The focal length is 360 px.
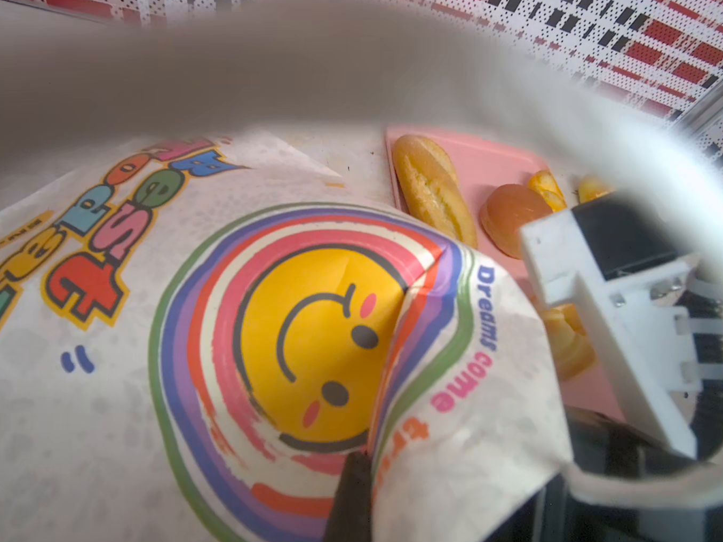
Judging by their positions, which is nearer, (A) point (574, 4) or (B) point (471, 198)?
(B) point (471, 198)

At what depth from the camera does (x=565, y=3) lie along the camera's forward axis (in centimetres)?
51.6

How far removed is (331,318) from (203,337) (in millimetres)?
47

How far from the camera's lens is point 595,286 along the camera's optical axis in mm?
125

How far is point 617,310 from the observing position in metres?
0.123

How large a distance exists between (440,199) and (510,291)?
25.8 cm

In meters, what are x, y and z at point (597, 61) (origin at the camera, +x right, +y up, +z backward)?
(0.401, 0.333, -0.597)

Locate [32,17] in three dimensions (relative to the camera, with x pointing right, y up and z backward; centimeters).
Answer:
(-35.6, 25.7, -39.6)

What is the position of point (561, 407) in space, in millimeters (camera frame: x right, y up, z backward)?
(51, -32, -91)

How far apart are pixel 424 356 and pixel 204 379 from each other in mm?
80

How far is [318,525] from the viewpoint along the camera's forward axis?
0.106m

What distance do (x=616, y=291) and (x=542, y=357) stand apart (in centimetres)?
4.5

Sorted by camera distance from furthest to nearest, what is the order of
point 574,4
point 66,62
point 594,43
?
point 594,43 > point 574,4 > point 66,62

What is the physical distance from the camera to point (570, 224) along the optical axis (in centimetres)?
13.5

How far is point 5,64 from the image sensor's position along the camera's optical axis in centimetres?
35.5

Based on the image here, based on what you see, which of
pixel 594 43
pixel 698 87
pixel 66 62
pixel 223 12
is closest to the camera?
pixel 66 62

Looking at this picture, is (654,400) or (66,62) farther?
(66,62)

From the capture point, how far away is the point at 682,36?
56.7 cm

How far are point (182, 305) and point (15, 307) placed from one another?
0.059 m

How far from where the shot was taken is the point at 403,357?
0.104 m

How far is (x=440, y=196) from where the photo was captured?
0.367 meters

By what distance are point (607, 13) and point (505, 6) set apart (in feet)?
0.543

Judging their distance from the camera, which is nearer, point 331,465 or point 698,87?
point 331,465
